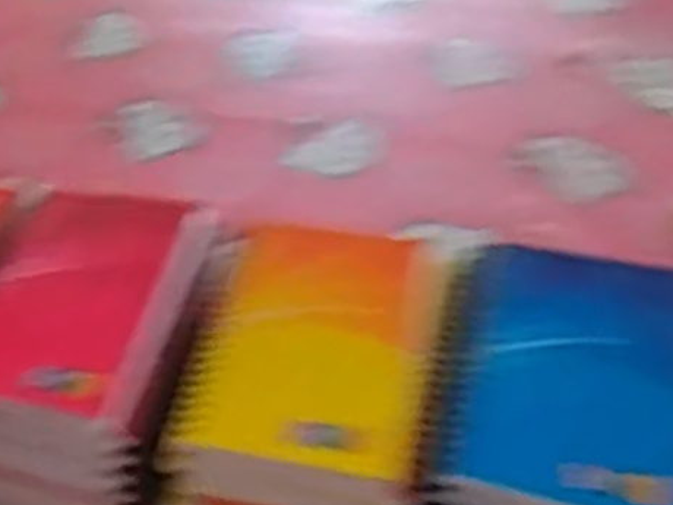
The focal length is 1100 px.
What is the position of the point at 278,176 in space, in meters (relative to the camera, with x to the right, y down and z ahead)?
(-0.044, -0.057, 0.825)

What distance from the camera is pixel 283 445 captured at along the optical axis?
41.7 cm

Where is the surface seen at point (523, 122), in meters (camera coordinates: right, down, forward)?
(0.141, -0.103, 0.898)

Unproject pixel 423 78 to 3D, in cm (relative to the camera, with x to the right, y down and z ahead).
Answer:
(7.0, -14.7, 94.8)

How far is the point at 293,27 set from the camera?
1013mm

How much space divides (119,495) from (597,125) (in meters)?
0.569

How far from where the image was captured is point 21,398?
0.425 m

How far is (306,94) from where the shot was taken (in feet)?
3.018

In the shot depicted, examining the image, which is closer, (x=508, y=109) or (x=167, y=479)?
(x=167, y=479)

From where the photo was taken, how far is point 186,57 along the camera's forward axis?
95.5 centimetres

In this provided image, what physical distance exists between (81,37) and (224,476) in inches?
25.25

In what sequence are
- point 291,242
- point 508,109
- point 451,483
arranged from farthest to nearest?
1. point 508,109
2. point 291,242
3. point 451,483

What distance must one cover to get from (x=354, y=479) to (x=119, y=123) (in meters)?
0.515

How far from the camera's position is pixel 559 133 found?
0.889m

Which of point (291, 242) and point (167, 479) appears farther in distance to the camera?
point (291, 242)

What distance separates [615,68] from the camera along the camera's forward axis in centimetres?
95.1

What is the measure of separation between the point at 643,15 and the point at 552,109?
0.783 feet

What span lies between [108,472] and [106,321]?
0.205 ft

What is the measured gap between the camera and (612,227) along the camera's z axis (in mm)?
810

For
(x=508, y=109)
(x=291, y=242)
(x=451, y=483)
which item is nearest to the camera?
(x=451, y=483)

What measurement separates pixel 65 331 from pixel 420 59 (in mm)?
588

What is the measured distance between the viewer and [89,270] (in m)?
0.482

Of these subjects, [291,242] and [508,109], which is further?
[508,109]
